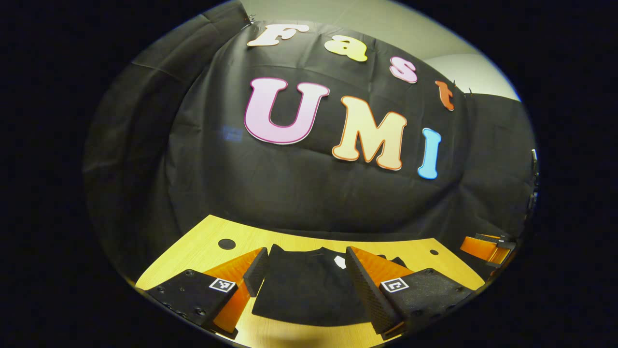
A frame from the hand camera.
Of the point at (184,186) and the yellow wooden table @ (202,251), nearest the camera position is the yellow wooden table @ (202,251).
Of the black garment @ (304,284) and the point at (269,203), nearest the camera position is the black garment @ (304,284).
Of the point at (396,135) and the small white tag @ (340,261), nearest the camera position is the small white tag @ (340,261).
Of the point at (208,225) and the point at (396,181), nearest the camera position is the point at (208,225).
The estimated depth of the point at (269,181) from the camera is 21.2 in.
